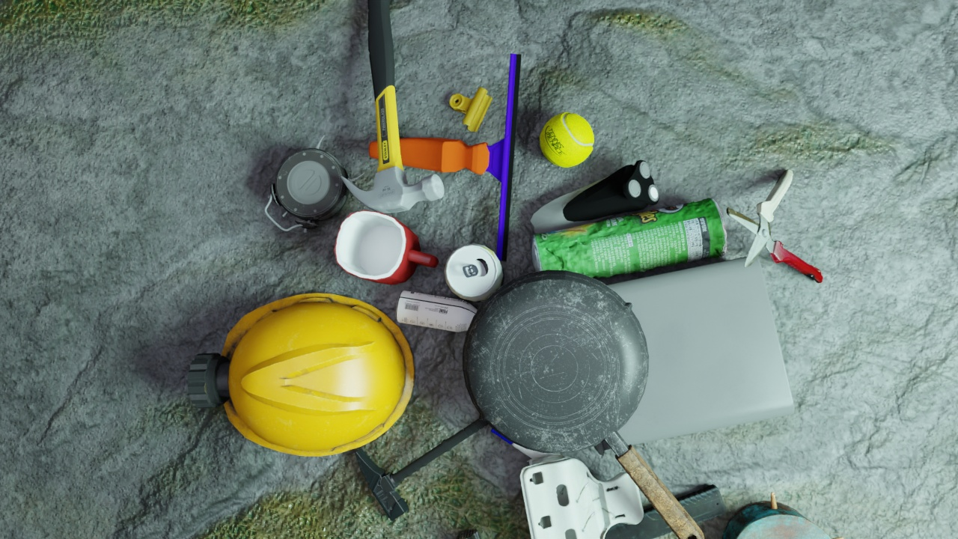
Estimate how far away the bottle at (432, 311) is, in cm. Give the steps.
Edge pixels: (397, 305), (473, 318)
Actual span across the view: about 9.6 cm
Apparent span = sqrt((473 - 397)^2 + (318 - 305)^2) = 77 px
Focal length: about 690 px
Depth = focal length * actual span / apparent span = 690 * 9.6 / 77 = 86.0 cm
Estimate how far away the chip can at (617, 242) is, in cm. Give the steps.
Edge pixels: (532, 263), (723, 224)
Actual span across the view: about 23.4 cm
Apparent span = sqrt((723 - 532)^2 + (263 - 224)^2) = 195 px
Depth = focal length * actual span / apparent span = 690 * 23.4 / 195 = 82.8 cm
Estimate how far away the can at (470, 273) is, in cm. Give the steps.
Edge pixels: (444, 273), (503, 273)
Actual span across the view: about 6.9 cm
Apparent span = 503 - 444 = 59 px
Depth = focal length * actual span / apparent span = 690 * 6.9 / 59 = 80.7 cm
